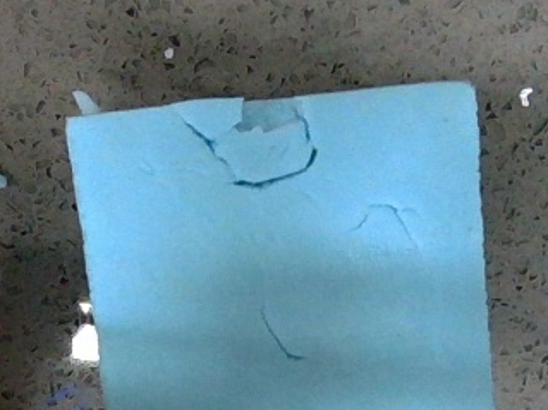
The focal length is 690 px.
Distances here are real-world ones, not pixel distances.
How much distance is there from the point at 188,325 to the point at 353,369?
0.027 metres

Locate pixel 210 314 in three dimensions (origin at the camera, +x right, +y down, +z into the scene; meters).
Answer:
(-0.010, 0.017, 0.102)

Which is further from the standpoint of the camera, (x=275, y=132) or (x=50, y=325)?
(x=50, y=325)

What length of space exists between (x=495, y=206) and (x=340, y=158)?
3.26 inches

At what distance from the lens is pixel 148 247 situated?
10.0 centimetres

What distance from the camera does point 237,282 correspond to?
10.3cm

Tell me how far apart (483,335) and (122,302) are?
56mm

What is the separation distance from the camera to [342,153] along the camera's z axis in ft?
0.342

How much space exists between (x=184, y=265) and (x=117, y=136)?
0.070 ft

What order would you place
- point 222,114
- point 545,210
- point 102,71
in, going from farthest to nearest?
point 545,210 > point 102,71 > point 222,114

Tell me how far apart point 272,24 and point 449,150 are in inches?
2.69

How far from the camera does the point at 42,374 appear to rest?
155mm

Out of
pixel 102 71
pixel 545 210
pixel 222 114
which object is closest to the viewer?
pixel 222 114

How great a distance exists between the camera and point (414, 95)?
106mm

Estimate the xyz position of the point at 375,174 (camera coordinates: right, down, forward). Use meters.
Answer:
(0.015, -0.005, 0.105)

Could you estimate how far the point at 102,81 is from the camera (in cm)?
15.4

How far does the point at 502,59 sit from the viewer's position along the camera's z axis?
17.1cm

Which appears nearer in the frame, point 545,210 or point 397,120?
point 397,120

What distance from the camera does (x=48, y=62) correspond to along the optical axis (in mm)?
151

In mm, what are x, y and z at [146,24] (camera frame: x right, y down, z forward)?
(-29, -41, 155)

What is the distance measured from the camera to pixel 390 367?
0.355 ft

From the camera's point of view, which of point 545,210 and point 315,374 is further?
point 545,210
